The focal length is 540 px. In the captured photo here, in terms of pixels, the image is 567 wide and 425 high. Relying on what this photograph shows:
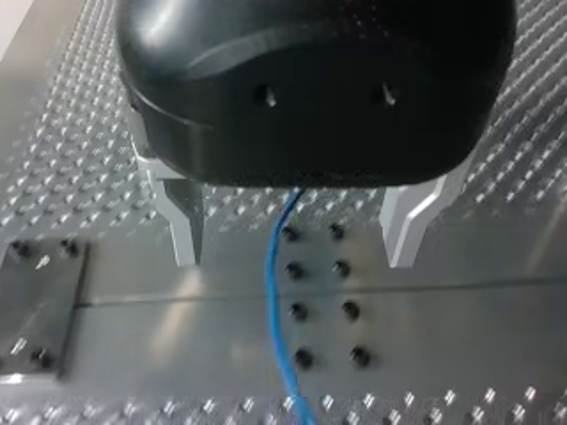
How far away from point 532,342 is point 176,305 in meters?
0.196

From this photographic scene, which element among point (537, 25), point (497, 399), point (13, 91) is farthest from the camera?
point (537, 25)

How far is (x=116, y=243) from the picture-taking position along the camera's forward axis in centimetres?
34.4

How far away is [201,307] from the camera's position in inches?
12.16

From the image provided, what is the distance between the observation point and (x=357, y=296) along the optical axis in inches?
12.36

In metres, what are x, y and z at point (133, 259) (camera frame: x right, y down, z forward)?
(-0.094, 0.030, 0.334)

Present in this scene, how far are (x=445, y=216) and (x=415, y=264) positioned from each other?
48 mm

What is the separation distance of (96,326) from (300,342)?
0.116 metres

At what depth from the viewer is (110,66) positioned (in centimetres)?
49.3

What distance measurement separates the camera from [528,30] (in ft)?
1.717

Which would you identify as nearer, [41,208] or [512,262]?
[512,262]

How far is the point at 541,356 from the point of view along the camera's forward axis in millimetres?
287

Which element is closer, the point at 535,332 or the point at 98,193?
the point at 535,332

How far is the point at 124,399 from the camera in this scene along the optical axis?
0.270 meters

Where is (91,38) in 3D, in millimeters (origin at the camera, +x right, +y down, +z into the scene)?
(-190, -173, 531)

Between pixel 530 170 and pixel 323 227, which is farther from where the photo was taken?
pixel 530 170

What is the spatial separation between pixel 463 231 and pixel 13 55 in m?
0.436

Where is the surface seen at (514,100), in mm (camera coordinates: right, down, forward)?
(184, -90, 446)

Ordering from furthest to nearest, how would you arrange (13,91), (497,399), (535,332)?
(13,91), (535,332), (497,399)

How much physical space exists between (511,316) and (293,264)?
0.124m

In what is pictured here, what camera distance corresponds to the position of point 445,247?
339mm

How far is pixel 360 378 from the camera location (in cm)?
27.8

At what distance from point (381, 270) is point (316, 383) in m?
0.085
